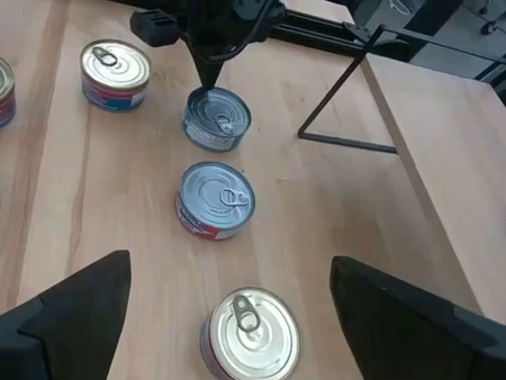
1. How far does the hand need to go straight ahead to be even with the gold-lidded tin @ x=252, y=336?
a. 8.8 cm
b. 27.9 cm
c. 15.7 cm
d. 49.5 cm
c
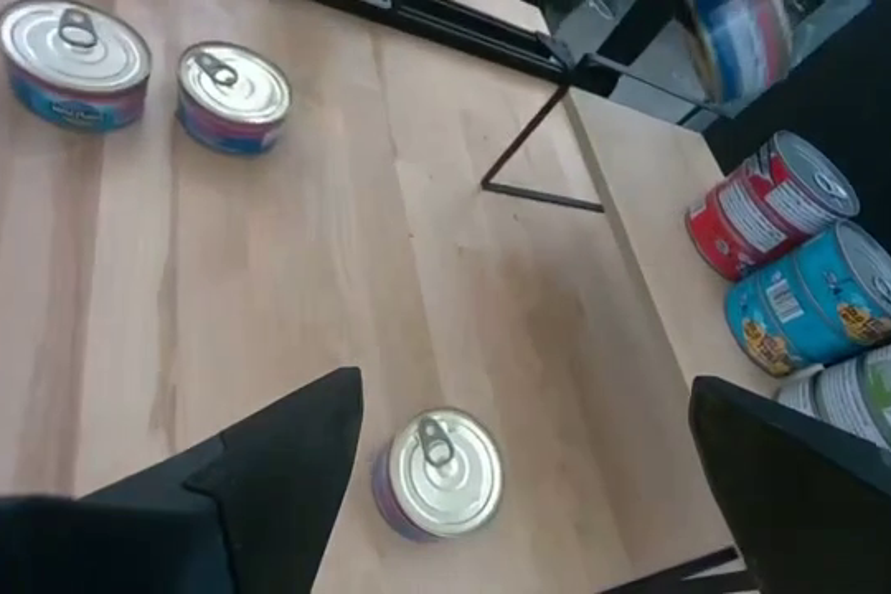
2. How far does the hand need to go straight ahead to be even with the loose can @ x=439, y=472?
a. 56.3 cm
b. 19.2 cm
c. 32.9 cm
b
